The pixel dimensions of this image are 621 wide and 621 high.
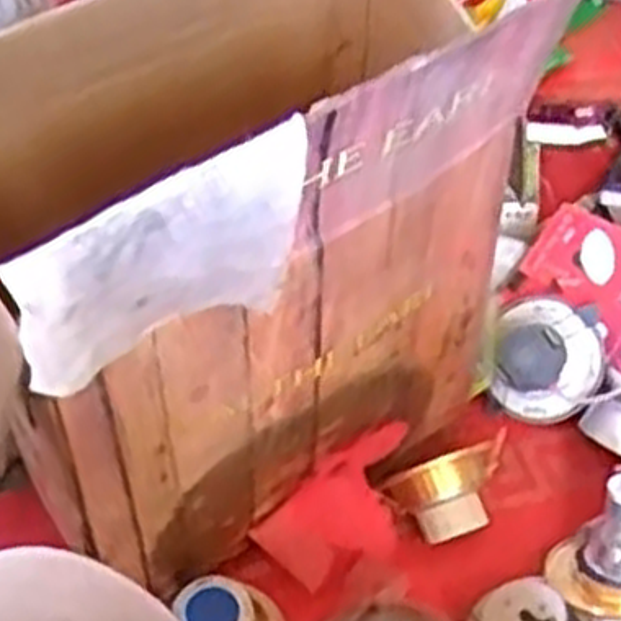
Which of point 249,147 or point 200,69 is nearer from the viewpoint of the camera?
point 249,147

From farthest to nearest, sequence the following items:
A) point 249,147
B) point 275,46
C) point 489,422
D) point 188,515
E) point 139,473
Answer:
point 489,422 > point 275,46 > point 188,515 > point 139,473 > point 249,147

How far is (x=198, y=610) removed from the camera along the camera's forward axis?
2.648 feet

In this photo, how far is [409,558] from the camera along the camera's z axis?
0.883m

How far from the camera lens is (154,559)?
794mm

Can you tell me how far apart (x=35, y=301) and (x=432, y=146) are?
0.765 feet

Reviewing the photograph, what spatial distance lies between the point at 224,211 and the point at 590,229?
0.546 m

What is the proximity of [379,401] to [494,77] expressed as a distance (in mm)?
266

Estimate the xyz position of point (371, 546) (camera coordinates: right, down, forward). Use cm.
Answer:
(4.4, 16.9, 85.4)

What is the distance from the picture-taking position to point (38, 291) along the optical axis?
47.5 centimetres

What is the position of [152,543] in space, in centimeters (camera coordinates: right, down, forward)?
(-10.3, 15.2, 77.2)

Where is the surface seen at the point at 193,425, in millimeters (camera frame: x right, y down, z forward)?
(-67, 66, 678)

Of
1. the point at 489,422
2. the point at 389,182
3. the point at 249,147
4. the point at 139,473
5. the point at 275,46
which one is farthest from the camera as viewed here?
the point at 489,422

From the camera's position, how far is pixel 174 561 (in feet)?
2.663

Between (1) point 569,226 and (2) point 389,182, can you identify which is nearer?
(2) point 389,182

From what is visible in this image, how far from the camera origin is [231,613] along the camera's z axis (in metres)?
0.806

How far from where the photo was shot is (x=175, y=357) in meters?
0.610

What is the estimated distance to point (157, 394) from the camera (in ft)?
2.072

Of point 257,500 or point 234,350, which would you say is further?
point 257,500

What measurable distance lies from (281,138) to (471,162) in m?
0.192

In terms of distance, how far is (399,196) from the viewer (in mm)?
625

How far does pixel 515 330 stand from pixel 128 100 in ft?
1.146

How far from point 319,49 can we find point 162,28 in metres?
0.128
